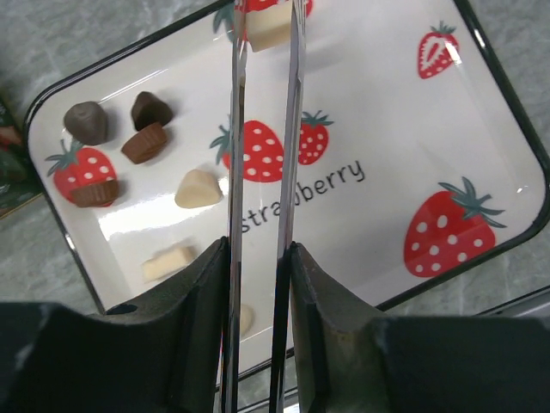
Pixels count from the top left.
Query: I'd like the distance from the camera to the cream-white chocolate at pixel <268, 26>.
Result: Around 17.3 cm
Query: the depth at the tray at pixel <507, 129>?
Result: Around 25.6 cm
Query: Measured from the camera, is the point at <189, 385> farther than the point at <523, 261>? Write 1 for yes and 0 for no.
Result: 0
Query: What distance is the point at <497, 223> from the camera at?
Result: Around 25.9 cm
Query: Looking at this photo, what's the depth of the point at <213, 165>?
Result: Around 26.8 cm
